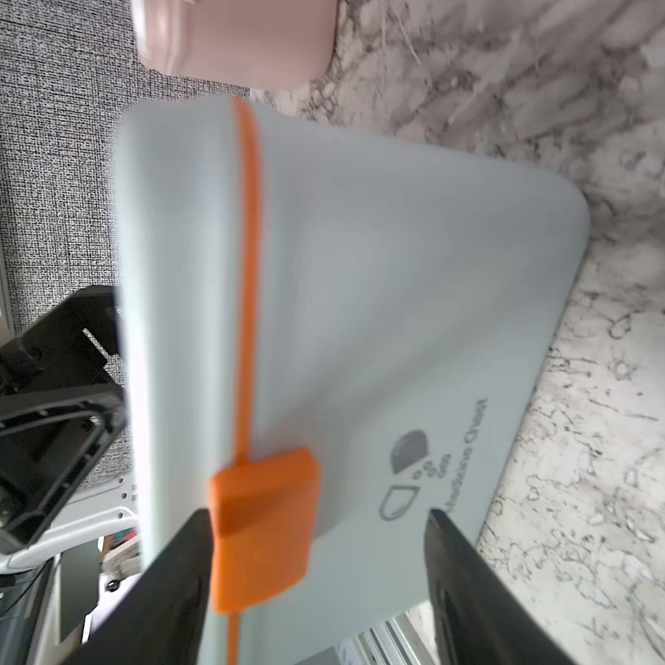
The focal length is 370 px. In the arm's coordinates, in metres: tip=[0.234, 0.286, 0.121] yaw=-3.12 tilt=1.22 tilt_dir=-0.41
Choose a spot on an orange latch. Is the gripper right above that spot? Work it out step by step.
Orange latch: pixel (261, 518)
Going straight down, the gripper lands at: (599, 465)
Offset right in the image ≈ -0.006 m
Offset up in the image ≈ 0.004 m
Image right, in the arm's axes = (cos(yaw), sin(yaw)) = (cos(-3.12), sin(-3.12)) = (-1.000, -0.022)
Image up, in the arm's axes = (-sin(yaw), cos(yaw)) = (0.022, -1.000)
Move = offset right × image right + offset up × image up = -0.006 × (-1.000, -0.022) + 0.004 × (0.022, -1.000) = (0.006, -0.004) m
Goal = tip + move = (0.234, 0.286) + (0.006, -0.004) = (0.240, 0.282) m
Length of the move = √(0.006² + (-0.004)²) = 0.007 m
Lined up (within 0.02 m)? 0.007 < 0.02, so yes
